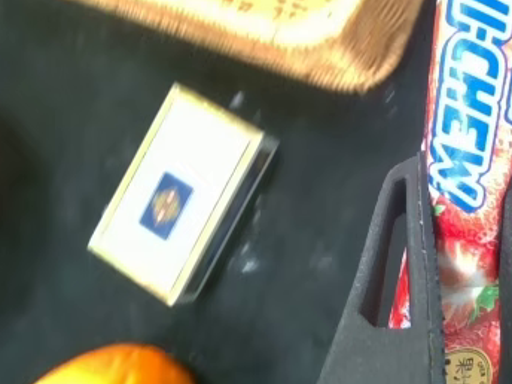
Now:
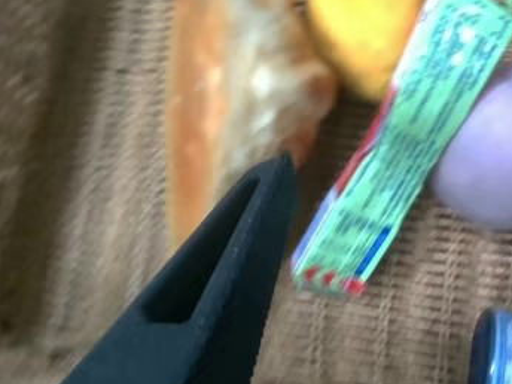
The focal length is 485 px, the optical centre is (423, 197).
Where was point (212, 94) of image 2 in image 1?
out of view
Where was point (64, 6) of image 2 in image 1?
out of view
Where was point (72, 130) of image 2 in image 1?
out of view
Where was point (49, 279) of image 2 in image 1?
out of view
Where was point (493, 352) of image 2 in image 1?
out of view
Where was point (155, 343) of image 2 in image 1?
on the gripper
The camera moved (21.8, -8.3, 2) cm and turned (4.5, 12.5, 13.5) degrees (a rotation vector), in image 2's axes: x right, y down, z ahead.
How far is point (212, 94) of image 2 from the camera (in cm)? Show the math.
Same point in image 1: out of view, so can't triangulate
Depth by eye ≈ 16.7 cm
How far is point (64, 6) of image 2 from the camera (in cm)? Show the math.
Same point in image 1: out of view, so can't triangulate
Depth by eye ≈ 23.1 cm
